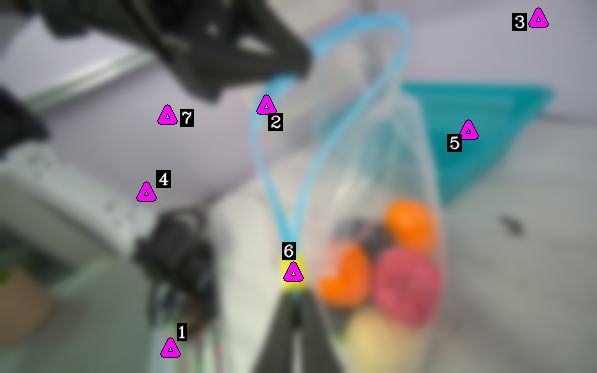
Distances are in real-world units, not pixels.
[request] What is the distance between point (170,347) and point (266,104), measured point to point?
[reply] 415 mm
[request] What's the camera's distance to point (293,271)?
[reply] 88 mm
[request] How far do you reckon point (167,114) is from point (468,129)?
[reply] 733 mm
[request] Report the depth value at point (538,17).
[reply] 386 mm
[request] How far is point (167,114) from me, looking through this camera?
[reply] 577 mm
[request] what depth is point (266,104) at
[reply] 146 mm
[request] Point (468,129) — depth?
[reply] 438 mm
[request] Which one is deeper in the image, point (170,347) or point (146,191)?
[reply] Point (146,191)
